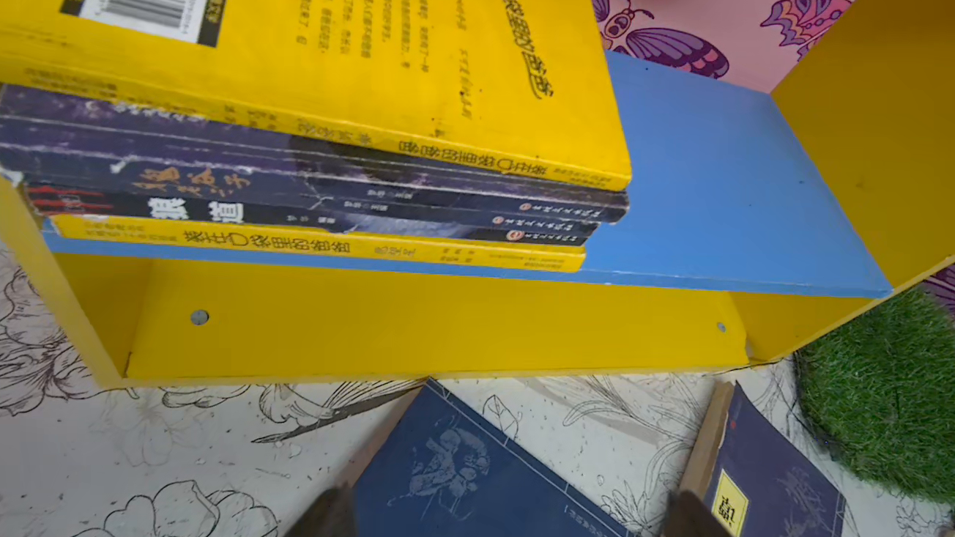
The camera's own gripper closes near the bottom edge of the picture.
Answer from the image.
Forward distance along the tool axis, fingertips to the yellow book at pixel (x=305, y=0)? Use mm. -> 127
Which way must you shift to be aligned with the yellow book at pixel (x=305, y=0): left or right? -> left
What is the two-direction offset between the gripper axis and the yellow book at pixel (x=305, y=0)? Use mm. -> 73 left, 80 up
